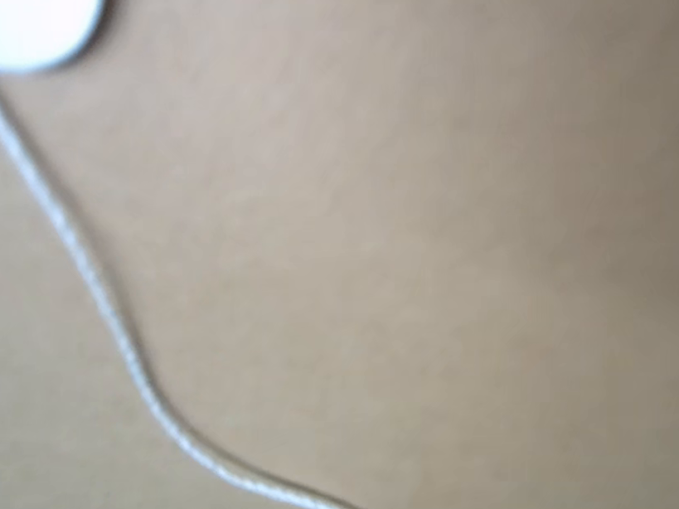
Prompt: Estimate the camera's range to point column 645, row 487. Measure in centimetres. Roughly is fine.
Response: The depth is 7 centimetres.

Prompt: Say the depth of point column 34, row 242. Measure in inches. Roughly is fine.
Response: That's 3 inches.

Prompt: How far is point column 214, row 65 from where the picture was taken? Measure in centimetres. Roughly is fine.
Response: Somewhere near 5 centimetres.

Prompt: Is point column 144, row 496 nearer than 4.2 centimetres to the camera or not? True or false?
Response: false

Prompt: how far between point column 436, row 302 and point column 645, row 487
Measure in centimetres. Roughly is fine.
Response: The distance is about 4 centimetres.

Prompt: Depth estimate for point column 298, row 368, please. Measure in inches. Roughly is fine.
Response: Somewhere near 3 inches.

